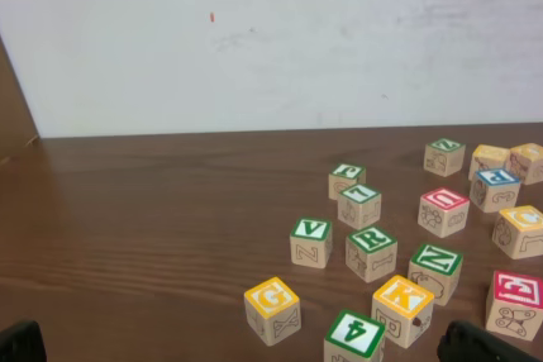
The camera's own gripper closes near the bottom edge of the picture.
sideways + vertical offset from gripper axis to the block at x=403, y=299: Right 11.1 centimeters, down 10.9 centimeters.
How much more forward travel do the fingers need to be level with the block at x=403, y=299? ~14.7 centimeters.
